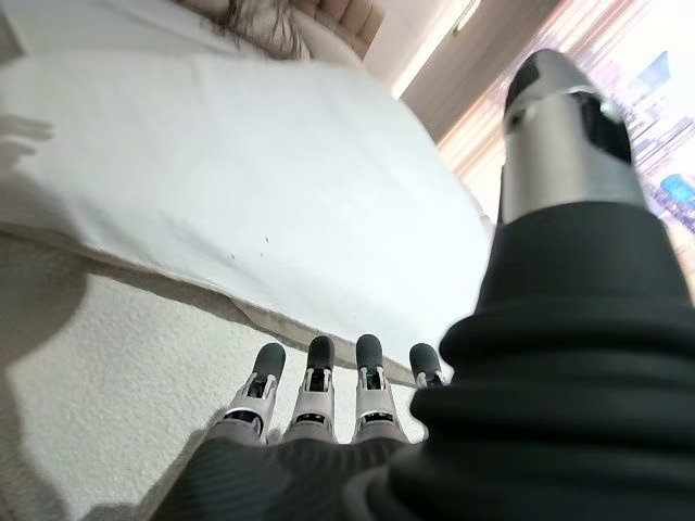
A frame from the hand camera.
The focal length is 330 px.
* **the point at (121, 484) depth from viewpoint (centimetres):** 25.0
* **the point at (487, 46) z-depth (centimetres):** 244.8
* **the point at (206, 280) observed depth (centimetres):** 32.1
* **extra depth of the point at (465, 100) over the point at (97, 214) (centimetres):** 236.1
